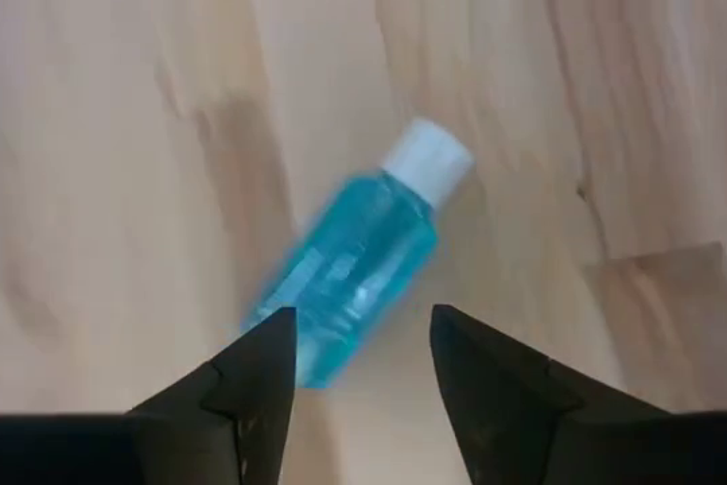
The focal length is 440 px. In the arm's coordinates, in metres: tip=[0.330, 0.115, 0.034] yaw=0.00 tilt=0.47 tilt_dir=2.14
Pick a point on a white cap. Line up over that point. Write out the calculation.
White cap: at (428, 162)
Where the gripper would land: (387, 309)
Error right in the image ~ 0.014 m
Error up in the image ~ 0.047 m
Image right, in the arm's axes = (cos(yaw), sin(yaw)) = (cos(0.00), sin(0.00)) = (1.000, 0.000)
Image up, in the arm's axes = (-sin(yaw), cos(yaw)) = (0.000, 1.000)
Move = error right * image right + error up * image up = 0.014 * (1.000, 0.000) + 0.047 * (0.000, 1.000) = (0.014, 0.047) m
Goal = tip + move = (0.330, 0.115) + (0.014, 0.047) = (0.344, 0.162) m
Distance to move = sqrt(0.014**2 + 0.047**2) = 0.049 m
Lined up before the move (within 0.02 m)? 0.049 >= 0.02, so no
